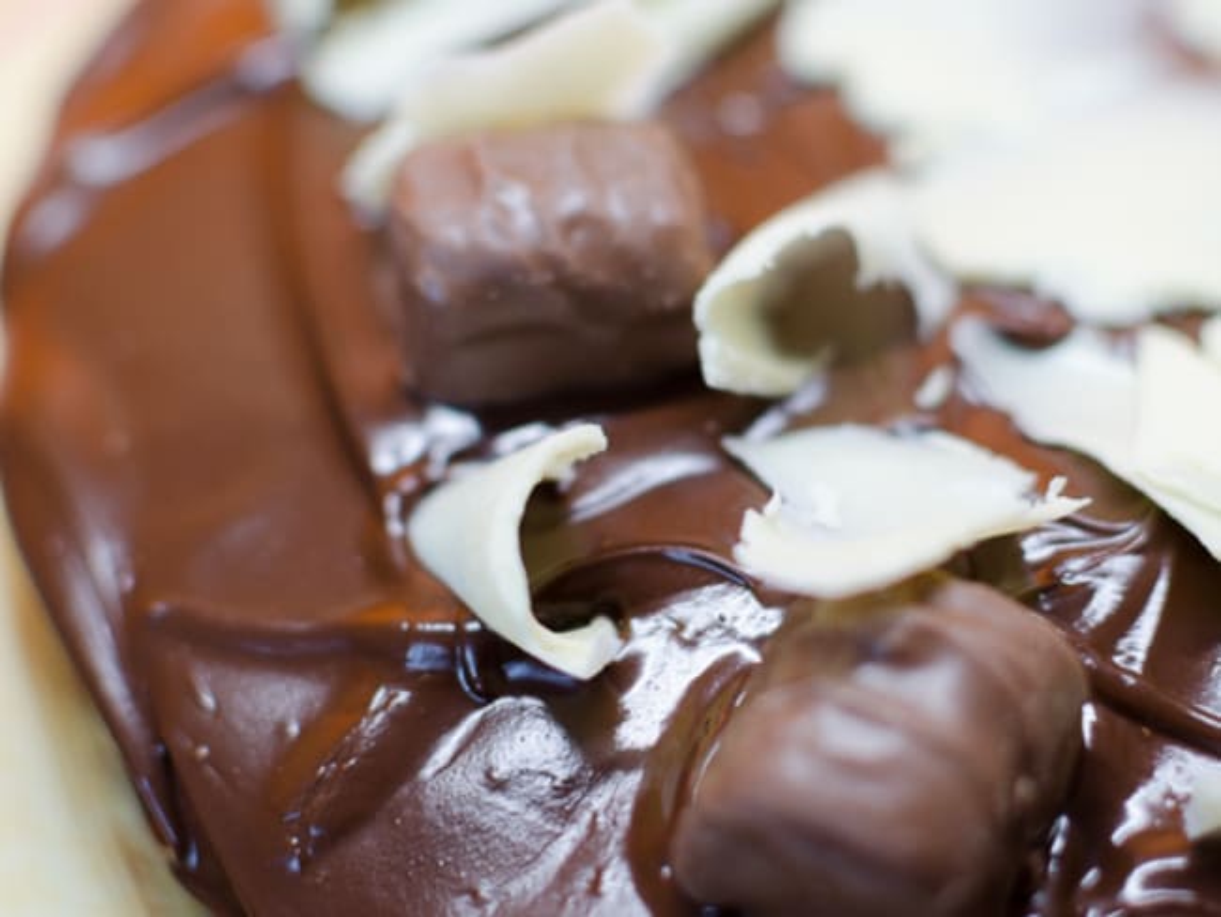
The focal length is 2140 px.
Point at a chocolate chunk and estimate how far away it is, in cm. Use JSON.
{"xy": [549, 262], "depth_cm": 16.3}
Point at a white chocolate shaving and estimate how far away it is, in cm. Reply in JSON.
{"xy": [880, 504], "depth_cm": 15.3}
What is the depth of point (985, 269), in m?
0.176
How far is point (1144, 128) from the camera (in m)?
0.188
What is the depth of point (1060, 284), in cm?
17.5
